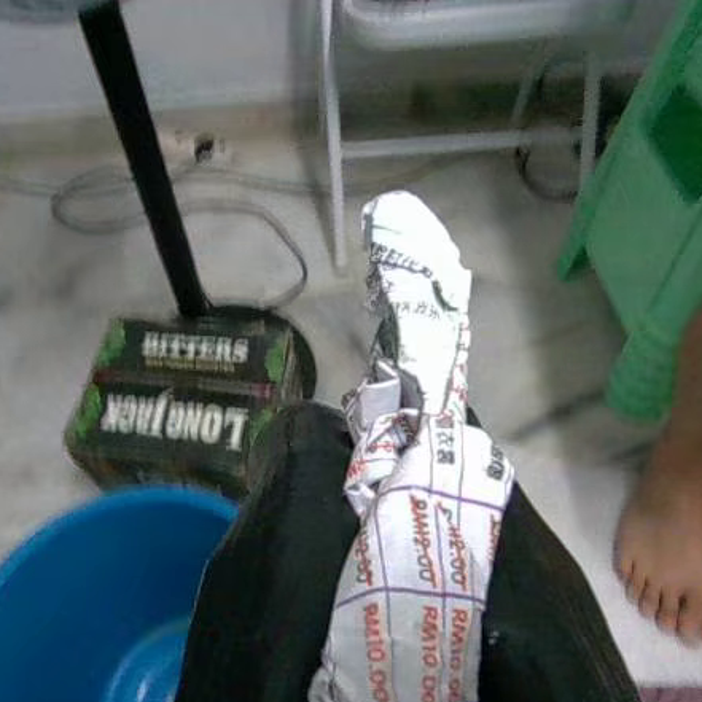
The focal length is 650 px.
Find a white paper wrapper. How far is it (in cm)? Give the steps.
Position in the image: (430, 481)
Edge pixels: (348, 477), (507, 495)
Apparent span = sqrt((507 - 348)^2 + (495 - 477)^2) = 160 px
Physical span ≈ 1.6 cm
Depth = focal length * physical span / apparent span = 650 * 1.6 / 160 = 6.5 cm
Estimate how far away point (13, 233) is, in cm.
112.3
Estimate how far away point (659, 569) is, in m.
0.690
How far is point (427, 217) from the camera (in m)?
0.090
